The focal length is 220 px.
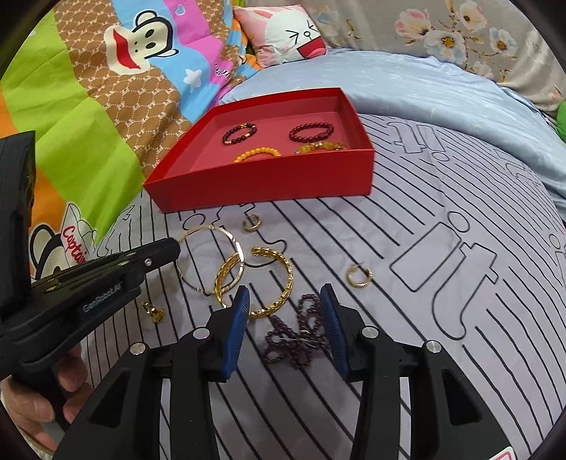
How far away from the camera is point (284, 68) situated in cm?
57.0

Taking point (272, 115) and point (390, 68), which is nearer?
point (272, 115)

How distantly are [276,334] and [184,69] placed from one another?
19.79 inches

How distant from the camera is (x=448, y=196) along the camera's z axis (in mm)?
176

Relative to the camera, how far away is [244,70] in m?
0.55

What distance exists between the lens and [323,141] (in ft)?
0.84

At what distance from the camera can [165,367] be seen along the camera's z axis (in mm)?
63

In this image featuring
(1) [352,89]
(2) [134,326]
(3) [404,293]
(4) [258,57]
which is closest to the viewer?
(3) [404,293]

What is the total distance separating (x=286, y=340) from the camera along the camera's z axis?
5.15 inches

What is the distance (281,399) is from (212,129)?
1.344 feet

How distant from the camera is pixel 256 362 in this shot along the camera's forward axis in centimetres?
12.6

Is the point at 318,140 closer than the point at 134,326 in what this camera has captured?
No

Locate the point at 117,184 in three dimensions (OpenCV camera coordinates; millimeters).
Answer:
(-265, -85, 268)

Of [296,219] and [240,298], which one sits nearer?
[240,298]

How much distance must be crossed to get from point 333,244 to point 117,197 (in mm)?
325

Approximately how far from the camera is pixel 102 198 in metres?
0.26

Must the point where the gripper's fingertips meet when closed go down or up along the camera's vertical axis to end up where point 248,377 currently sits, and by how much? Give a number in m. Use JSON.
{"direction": "down", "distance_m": 0.053}

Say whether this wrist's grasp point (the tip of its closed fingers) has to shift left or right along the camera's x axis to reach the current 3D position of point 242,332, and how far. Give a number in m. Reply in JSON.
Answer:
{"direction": "left", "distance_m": 0.021}

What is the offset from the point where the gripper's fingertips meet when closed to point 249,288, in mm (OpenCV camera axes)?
(-27, 1, 31)

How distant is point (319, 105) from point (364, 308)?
341 millimetres

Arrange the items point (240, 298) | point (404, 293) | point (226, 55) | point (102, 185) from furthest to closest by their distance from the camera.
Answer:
point (226, 55) → point (102, 185) → point (404, 293) → point (240, 298)

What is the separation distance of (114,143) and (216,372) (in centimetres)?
39.1

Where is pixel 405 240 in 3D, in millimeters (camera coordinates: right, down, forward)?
(98, 2, 157)

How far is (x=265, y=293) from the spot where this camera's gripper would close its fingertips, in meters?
0.03

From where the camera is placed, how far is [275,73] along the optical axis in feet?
1.70

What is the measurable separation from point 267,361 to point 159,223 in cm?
20.0

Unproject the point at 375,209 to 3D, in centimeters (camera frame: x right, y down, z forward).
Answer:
(8.2, -2.5, 18.3)
